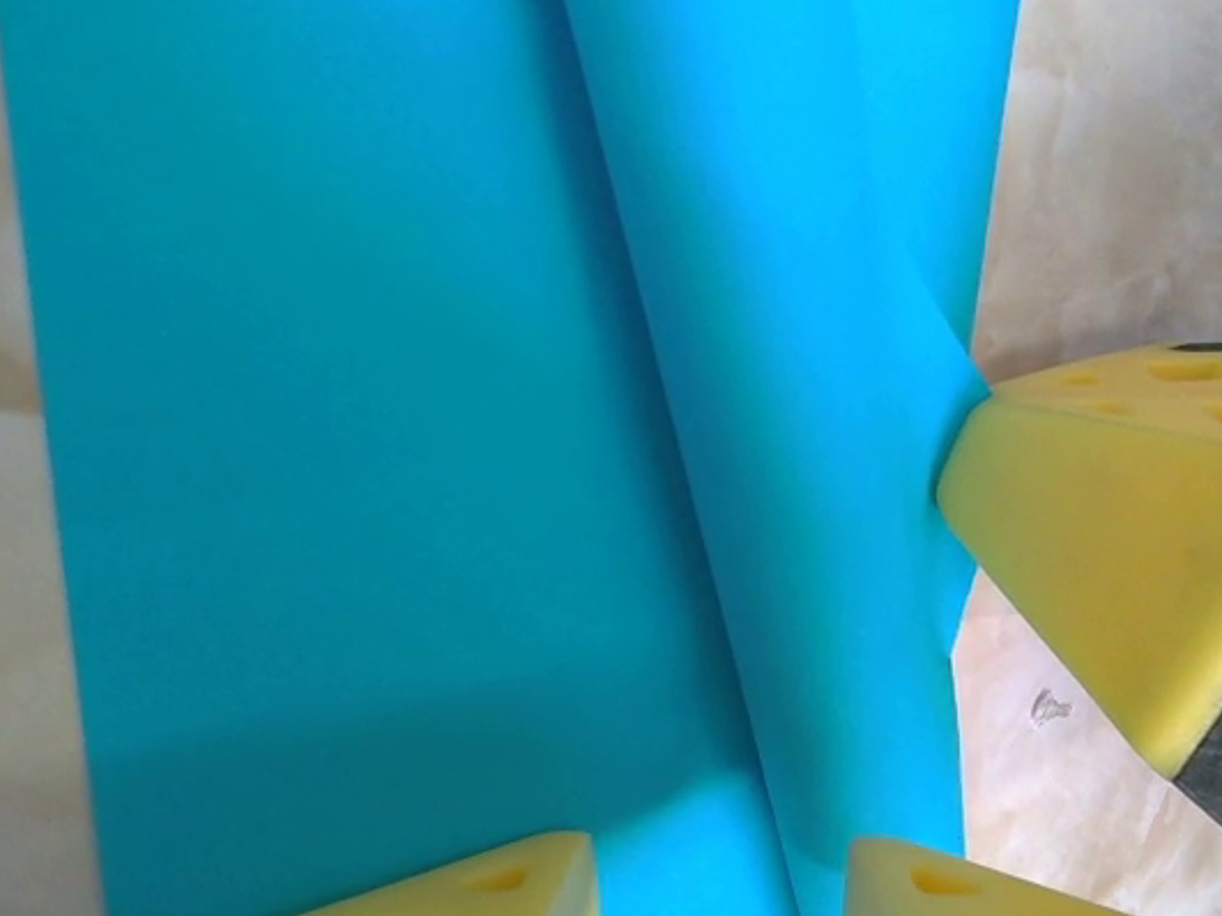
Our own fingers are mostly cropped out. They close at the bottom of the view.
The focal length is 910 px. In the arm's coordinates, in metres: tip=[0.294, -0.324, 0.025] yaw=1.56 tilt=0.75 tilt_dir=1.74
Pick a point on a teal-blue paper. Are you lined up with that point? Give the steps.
Teal-blue paper: at (396, 594)
Where the gripper would land if it went straight down: (662, 835)
Error right in the image ≈ -0.026 m
Error up in the image ≈ 0.035 m
Image right, in the arm's axes = (cos(yaw), sin(yaw)) = (cos(1.56), sin(1.56)) = (0.011, 1.000)
Image up, in the arm's axes = (-sin(yaw), cos(yaw)) = (-1.000, 0.011)
Move = error right * image right + error up * image up = -0.026 * (0.011, 1.000) + 0.035 * (-1.000, 0.011) = (-0.035, -0.026) m
Target = tip + move = (0.294, -0.324) + (-0.035, -0.026) = (0.259, -0.350) m
Distance to move = sqrt((-0.035)^2 + (-0.026)^2) = 0.044 m
Lined up (within 0.02 m)? 0.044 >= 0.02, so no
